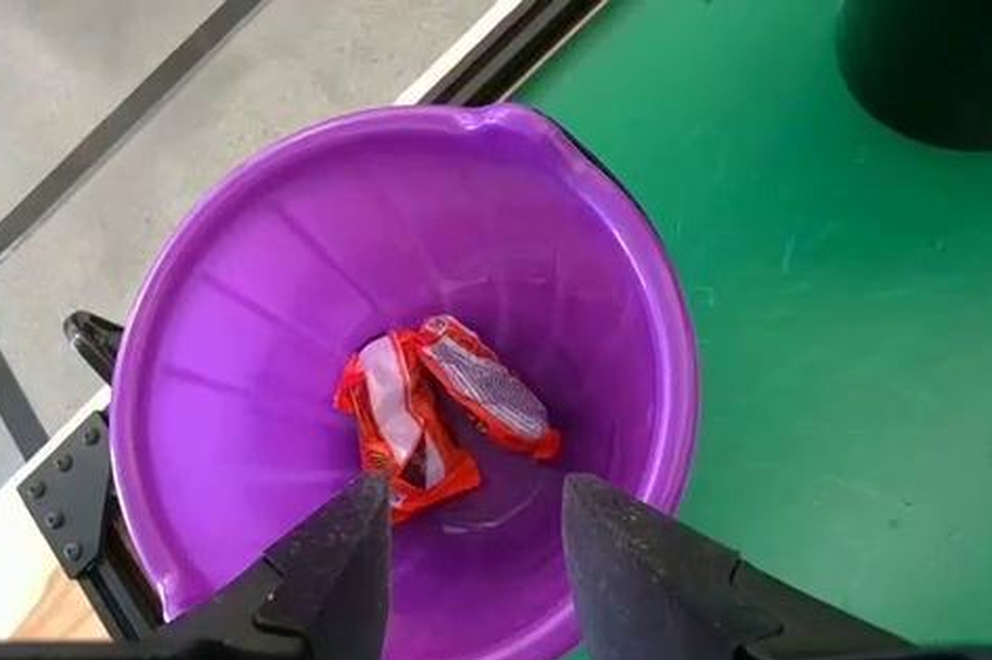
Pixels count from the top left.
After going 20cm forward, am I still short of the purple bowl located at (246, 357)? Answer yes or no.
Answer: no
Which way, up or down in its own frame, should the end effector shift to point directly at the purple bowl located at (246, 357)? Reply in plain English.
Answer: Move down.
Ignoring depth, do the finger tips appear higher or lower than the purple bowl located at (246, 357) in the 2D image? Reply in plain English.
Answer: In the 2D image, the finger tips appear lower than the purple bowl located at (246, 357).
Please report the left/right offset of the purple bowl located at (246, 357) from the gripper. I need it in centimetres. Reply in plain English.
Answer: Around 7.3cm left.
